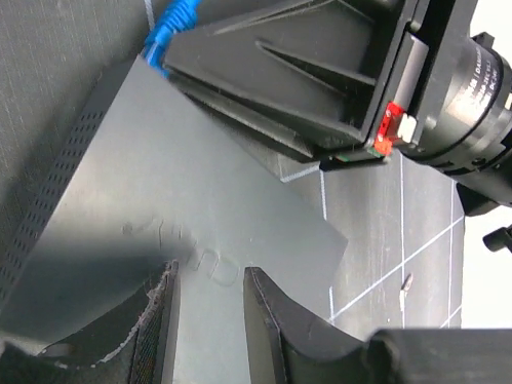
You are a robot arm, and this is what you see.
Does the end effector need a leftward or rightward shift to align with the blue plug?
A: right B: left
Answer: B
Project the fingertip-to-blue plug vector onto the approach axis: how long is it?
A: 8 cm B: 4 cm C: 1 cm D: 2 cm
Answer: A
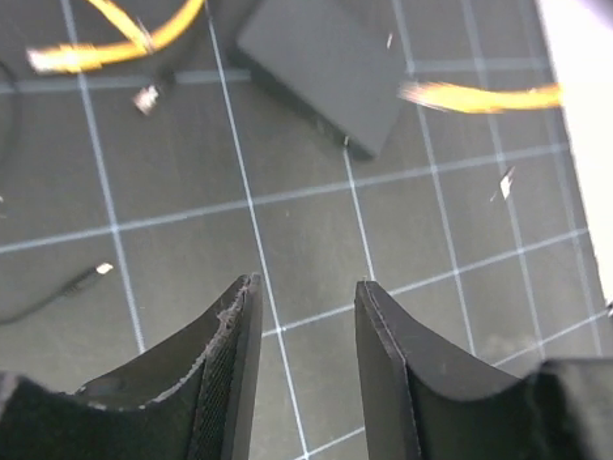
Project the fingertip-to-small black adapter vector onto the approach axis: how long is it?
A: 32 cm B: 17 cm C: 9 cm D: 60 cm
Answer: A
